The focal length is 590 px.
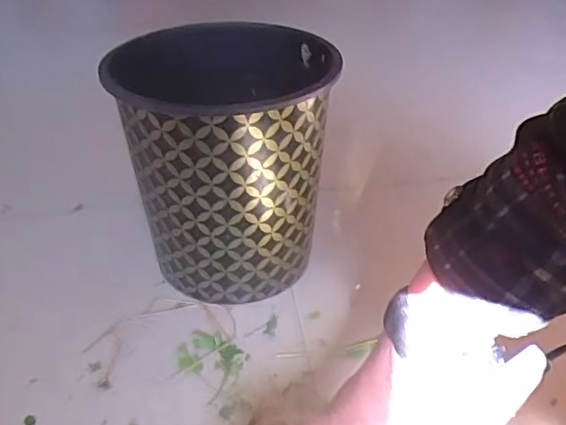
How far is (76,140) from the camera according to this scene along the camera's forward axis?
5.384 ft

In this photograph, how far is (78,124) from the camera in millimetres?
1637

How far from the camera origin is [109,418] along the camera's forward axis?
0.519m

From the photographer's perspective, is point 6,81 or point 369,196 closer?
point 369,196

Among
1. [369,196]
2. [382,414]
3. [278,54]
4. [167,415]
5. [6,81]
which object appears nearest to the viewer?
[382,414]

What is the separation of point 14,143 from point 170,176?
4.073 feet

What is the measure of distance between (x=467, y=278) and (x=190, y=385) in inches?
12.68

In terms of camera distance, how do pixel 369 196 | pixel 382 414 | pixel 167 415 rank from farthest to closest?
pixel 369 196
pixel 167 415
pixel 382 414

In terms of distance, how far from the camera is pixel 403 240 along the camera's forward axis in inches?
27.58

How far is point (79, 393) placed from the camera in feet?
1.763

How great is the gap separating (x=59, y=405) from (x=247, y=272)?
21.2 centimetres

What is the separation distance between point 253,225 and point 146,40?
0.237 metres

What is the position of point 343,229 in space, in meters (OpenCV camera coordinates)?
(0.077, 0.022, 0.752)

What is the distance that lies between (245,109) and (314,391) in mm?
261

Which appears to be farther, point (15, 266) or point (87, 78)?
point (87, 78)

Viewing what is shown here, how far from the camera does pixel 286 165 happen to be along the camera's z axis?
0.545 meters

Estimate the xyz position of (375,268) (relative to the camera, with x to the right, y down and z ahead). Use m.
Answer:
(0.105, 0.063, 0.669)

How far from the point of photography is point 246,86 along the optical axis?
0.670m

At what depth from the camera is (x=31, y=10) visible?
5.018ft

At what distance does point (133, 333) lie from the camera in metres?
0.599

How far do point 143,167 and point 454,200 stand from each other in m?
0.326

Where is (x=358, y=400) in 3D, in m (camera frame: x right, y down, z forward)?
(0.045, 0.112, 0.355)

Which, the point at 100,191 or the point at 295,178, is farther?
the point at 100,191
